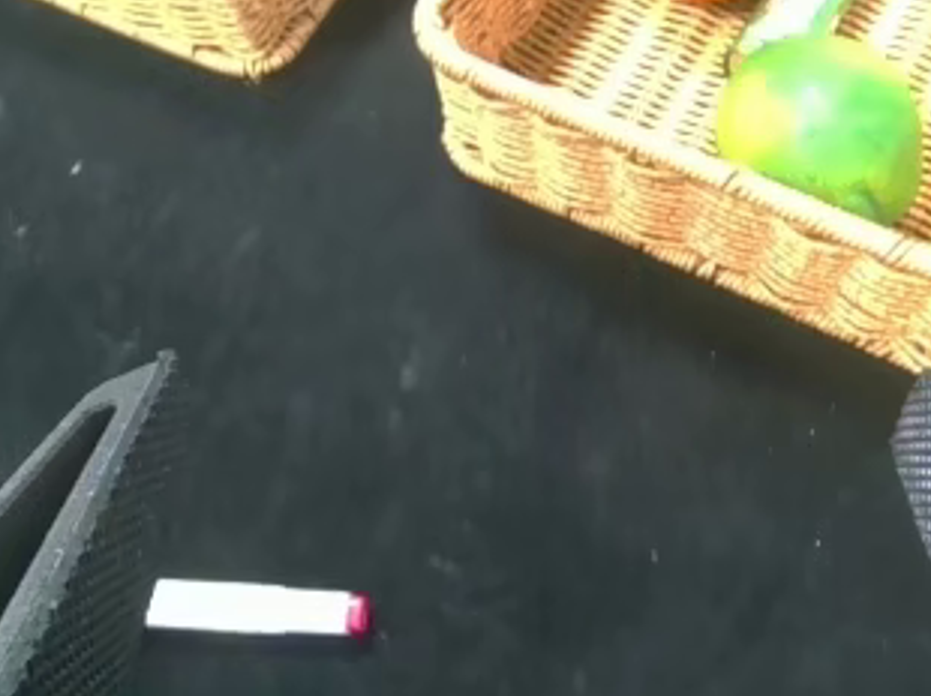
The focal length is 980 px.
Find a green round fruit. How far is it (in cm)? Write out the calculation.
Pixel: (821, 124)
Edges: (735, 75), (919, 156)
Apparent size = √((919 − 735)² + (156 − 75)²) = 201 px
Physical size ≈ 6.6 cm
Distance from the camera = focal length × physical size / apparent size = 980 × 6.6 / 201 = 32.2 cm
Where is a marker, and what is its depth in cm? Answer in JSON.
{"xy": [193, 604], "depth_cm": 34.7}
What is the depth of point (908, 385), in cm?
34.5
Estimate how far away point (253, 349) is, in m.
0.389
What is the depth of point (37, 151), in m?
0.440
